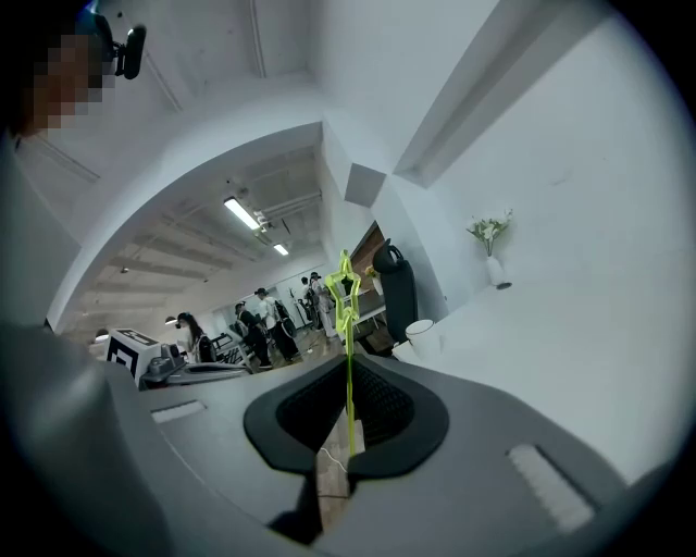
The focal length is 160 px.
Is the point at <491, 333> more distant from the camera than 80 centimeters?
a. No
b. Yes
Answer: a
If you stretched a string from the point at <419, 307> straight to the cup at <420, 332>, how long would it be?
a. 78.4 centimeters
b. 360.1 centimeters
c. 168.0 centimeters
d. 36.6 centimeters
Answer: a
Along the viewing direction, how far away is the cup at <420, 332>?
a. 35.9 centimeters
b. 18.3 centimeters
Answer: a
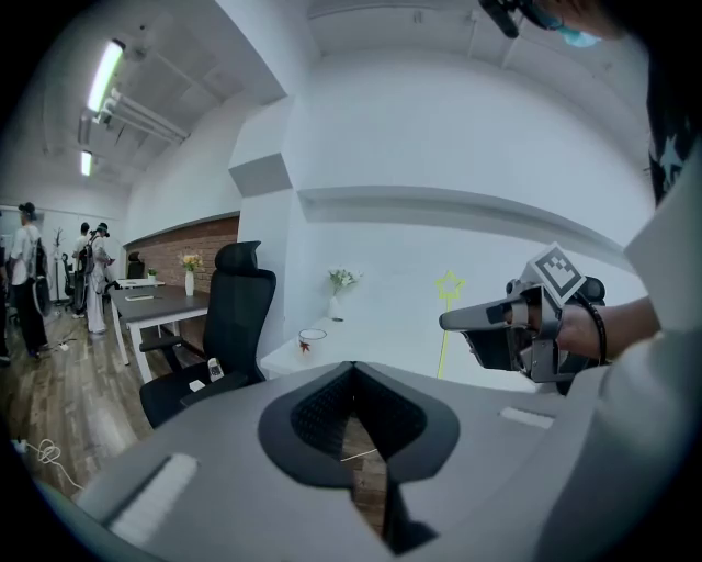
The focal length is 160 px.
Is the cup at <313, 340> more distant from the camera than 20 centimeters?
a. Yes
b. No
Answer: a
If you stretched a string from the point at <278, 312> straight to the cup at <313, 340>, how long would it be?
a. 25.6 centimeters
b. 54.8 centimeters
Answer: b
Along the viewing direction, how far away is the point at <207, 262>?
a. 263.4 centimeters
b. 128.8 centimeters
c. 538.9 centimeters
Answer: b
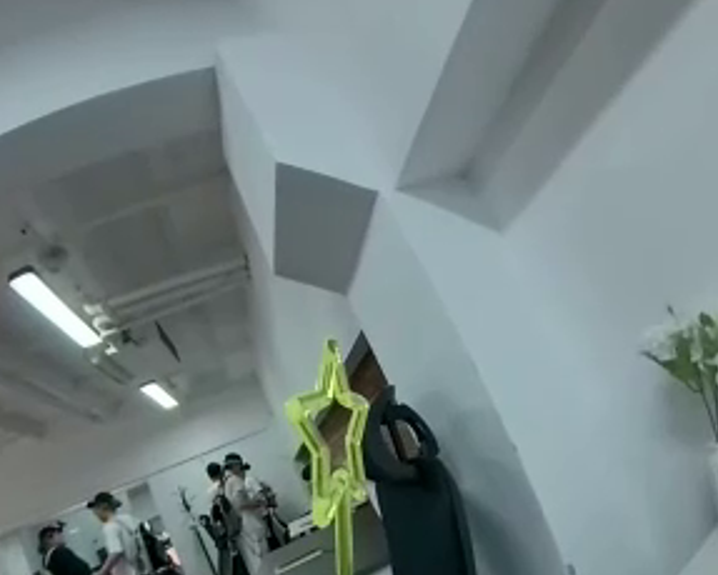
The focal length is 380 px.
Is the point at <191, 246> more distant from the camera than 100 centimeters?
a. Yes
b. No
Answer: a
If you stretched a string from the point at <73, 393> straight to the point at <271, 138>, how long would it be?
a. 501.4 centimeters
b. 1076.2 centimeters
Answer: a
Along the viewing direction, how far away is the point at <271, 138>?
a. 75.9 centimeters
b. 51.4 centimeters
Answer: a
